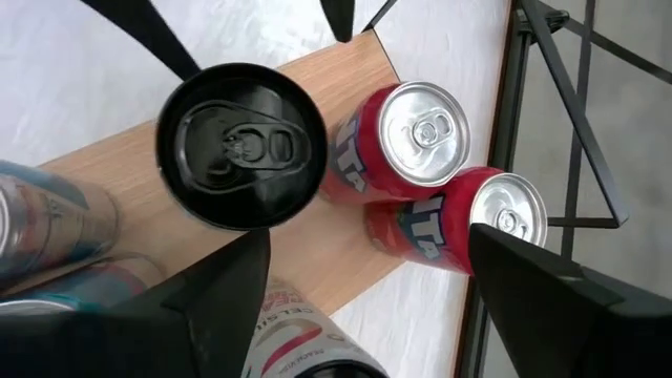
In the left-right direction, the black-topped can seen at (242, 134) is displaced from the claw by 1.6in to the left.
The forward distance from the fingertips along the gripper's axis to the black-topped can seen at (242, 134) is 0.6in.
Counting only the direction the gripper points, the wooden board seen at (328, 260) is ahead of the jaw tips by 5.5in.
Relative to my fingers, the wooden board is on my left.
